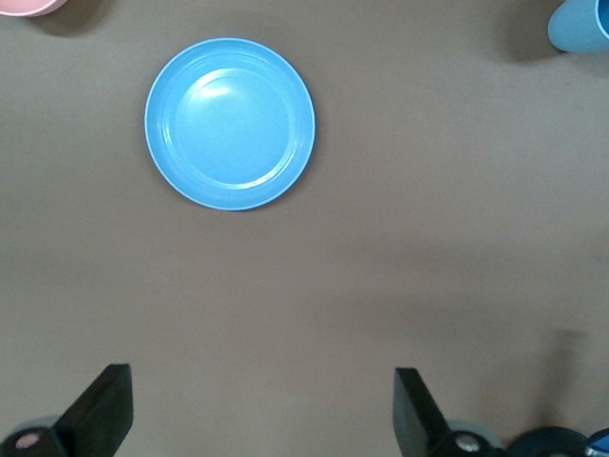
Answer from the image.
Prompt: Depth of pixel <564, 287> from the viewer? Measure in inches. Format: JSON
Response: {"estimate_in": 24}

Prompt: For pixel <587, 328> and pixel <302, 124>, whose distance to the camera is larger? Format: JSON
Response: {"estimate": "pixel <587, 328>"}

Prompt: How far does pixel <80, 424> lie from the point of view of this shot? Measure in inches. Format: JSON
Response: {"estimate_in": 4}

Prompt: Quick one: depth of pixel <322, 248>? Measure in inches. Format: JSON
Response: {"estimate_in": 23}

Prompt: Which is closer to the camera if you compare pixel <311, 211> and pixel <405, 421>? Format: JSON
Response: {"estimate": "pixel <405, 421>"}

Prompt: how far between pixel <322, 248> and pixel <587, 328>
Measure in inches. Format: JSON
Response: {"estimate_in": 15}

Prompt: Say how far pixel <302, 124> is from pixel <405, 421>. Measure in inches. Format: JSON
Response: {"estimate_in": 17}

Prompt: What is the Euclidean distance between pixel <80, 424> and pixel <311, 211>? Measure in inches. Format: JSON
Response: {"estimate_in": 18}

